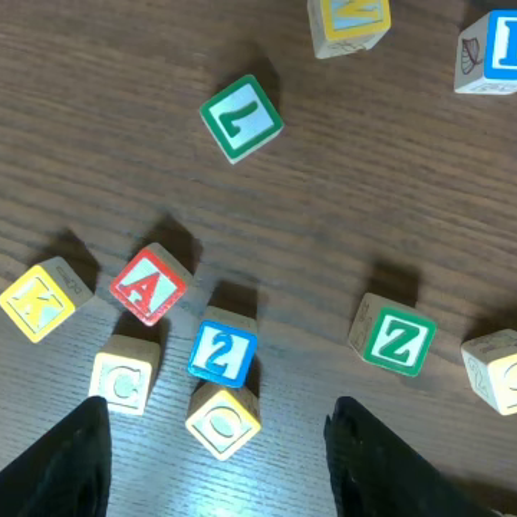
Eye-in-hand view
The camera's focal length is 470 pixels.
[INFO] the block at x=49, y=293 - width (centimetres): 3.8
[INFO] the block at x=49, y=293–the wooden cube at x=506, y=359 distance (centimetres): 22.9
[INFO] the yellow-faced cube at x=221, y=421 distance to camera (centimetres): 23.9
